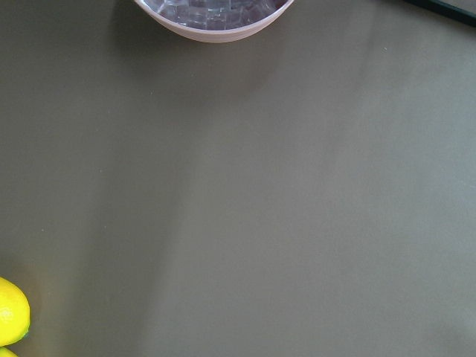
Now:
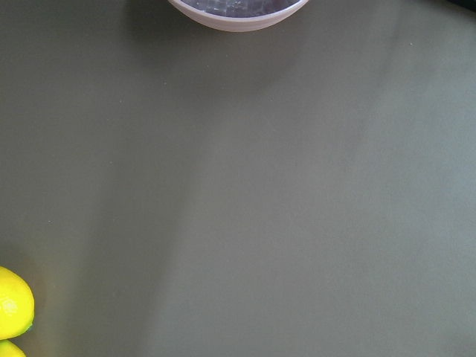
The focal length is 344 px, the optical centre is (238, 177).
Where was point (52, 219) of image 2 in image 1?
[45, 227]
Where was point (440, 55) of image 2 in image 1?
[414, 58]
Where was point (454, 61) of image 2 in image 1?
[428, 63]
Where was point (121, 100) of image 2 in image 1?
[109, 111]
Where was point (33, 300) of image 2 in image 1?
[28, 307]
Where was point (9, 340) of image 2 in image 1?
[5, 347]
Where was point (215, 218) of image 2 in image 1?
[203, 221]
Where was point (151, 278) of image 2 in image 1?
[143, 282]
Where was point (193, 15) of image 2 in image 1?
[175, 28]
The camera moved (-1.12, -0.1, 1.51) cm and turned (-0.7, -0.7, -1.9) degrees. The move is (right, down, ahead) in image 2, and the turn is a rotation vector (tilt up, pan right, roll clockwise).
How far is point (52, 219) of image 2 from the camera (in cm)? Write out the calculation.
In image 1: (45, 227)
Lens distortion: small
Corrected for the turn = (45, 227) rotated by (0.7, 0.7, 1.9) degrees = (49, 216)
Disparity in x = 49 - 52 = -3 px, too small to triangulate
Estimated depth ≈ 39.0 cm
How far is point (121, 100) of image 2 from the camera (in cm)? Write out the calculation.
In image 1: (109, 111)
Lens distortion: small
Corrected for the turn = (109, 111) rotated by (0.7, 0.7, 1.9) degrees = (116, 103)
Disparity in x = 116 - 121 = -5 px, too small to triangulate
Estimated depth ≈ 39.2 cm
